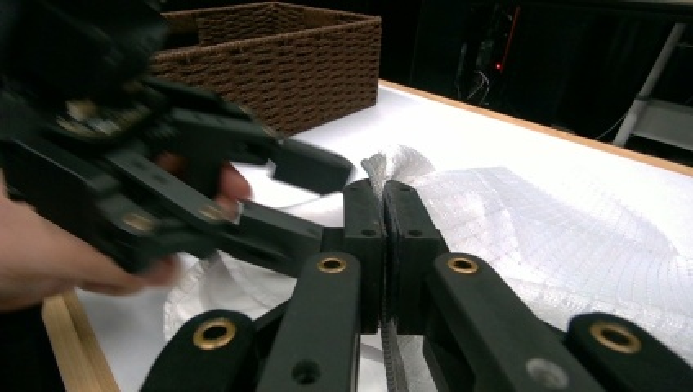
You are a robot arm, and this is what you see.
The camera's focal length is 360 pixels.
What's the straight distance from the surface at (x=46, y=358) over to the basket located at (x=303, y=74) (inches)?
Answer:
About 13.6 inches apart.
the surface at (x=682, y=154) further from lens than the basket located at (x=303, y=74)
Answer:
Yes.
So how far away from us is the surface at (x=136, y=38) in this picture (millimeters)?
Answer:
The surface at (x=136, y=38) sits about 127 millimeters away.
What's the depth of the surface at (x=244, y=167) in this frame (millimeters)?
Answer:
Roughly 383 millimeters from the viewpoint.
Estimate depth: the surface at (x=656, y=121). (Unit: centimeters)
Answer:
Looks like 130.2 centimeters.
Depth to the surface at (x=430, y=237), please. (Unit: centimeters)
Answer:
About 7.8 centimeters from the camera.
